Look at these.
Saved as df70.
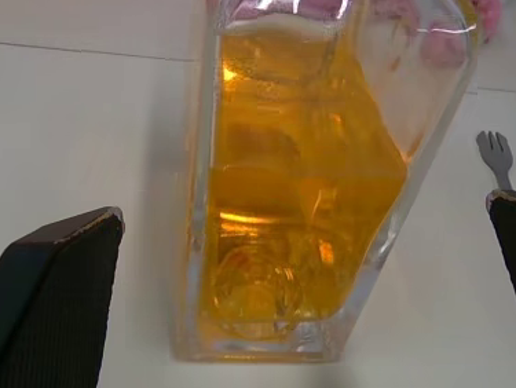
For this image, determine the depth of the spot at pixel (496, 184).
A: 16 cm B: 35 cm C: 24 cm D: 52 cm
C
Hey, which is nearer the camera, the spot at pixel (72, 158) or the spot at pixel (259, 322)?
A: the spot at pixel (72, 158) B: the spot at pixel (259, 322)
B
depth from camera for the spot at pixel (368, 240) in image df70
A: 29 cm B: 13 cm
B
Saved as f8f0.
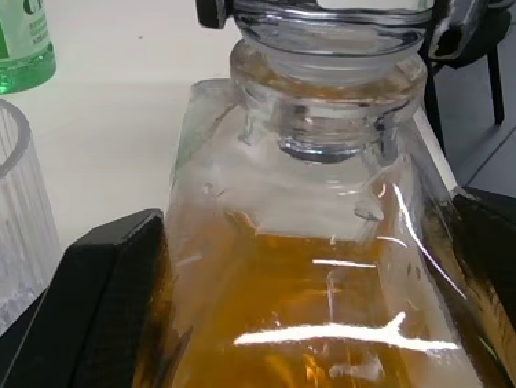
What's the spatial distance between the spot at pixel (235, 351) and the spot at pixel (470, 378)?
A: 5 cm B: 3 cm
B
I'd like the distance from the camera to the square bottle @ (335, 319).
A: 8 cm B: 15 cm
A
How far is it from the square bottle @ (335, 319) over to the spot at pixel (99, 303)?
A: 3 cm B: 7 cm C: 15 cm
A
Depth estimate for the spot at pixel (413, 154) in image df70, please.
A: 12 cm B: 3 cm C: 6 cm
A
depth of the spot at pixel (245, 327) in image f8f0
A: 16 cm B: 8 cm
B
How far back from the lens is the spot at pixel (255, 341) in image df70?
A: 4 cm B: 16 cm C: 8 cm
B
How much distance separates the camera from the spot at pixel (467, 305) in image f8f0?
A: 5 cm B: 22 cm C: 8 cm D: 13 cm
C
